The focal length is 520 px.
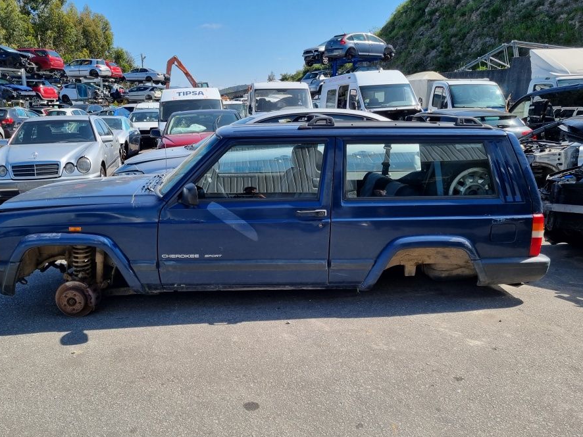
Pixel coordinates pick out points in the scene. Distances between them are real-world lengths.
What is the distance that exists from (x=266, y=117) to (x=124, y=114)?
15297 mm

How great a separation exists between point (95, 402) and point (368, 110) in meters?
12.5

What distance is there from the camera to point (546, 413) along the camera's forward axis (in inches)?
119

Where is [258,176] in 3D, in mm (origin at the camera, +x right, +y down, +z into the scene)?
(-284, -358, 4401)

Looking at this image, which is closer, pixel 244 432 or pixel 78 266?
pixel 244 432

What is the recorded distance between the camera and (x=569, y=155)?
7.80 meters

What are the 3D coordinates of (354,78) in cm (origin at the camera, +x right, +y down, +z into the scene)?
(186, -411, 1527)

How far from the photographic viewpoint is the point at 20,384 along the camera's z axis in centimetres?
334

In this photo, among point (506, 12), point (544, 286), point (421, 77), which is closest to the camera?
point (544, 286)

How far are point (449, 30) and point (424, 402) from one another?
35.7m

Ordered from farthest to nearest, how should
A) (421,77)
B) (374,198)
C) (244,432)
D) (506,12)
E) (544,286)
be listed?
(506,12) → (421,77) → (544,286) → (374,198) → (244,432)

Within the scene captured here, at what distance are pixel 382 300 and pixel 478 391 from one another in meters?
1.52

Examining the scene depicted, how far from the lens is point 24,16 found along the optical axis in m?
50.4

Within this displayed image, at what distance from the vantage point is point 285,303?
4.60 m

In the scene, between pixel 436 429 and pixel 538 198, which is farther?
pixel 538 198

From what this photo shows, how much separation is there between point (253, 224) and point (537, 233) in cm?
239

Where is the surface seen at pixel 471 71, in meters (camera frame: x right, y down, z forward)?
(8.80, -7.21, 25.59)

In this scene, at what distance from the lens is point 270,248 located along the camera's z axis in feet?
14.1

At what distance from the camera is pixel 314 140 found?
4368 mm

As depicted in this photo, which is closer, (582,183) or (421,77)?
(582,183)

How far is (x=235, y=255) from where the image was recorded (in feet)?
14.0

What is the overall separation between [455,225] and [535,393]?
60.8 inches

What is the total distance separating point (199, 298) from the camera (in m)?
4.71
